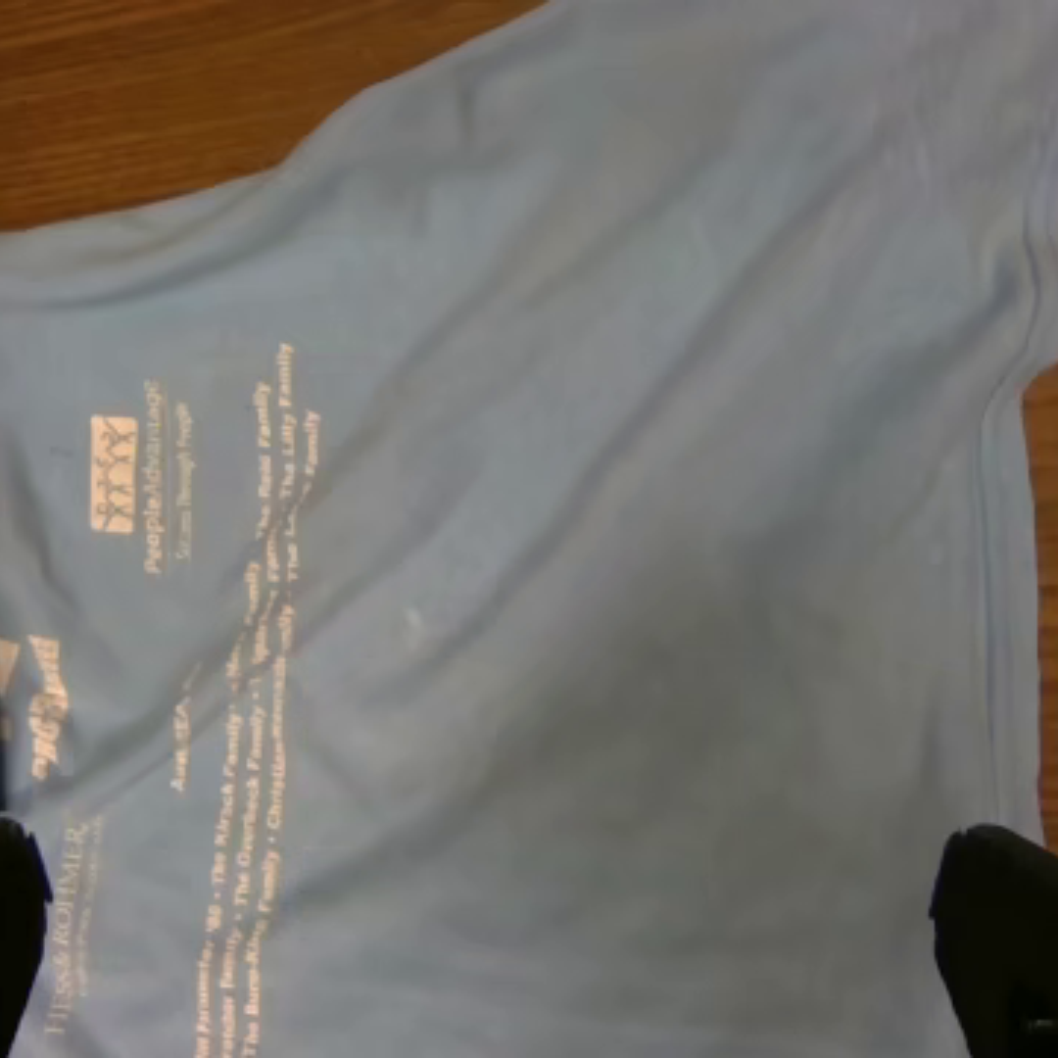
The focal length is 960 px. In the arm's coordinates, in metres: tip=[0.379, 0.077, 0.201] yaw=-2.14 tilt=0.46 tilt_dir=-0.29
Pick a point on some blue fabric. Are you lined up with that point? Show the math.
Blue fabric: at (389, 509)
Going straight down, the gripper lands at: (580, 642)
Offset right in the image ~ -0.064 m
Offset up in the image ~ 0.042 m
Image right, in the arm's axes = (cos(yaw), sin(yaw)) = (cos(-2.14), sin(-2.14)) = (-0.539, -0.842)
Image up, in the arm's axes = (-sin(yaw), cos(yaw)) = (0.842, -0.539)
Move = offset right * image right + offset up * image up = -0.064 * (-0.539, -0.842) + 0.042 * (0.842, -0.539) = (0.070, 0.031) m
New position = tip + move = (0.379, 0.077) + (0.070, 0.031) = (0.449, 0.108) m
Length of the move = sqrt(0.070**2 + 0.031**2) = 0.077 m
Lined up (within 0.02 m)? 0.077 >= 0.02, so no
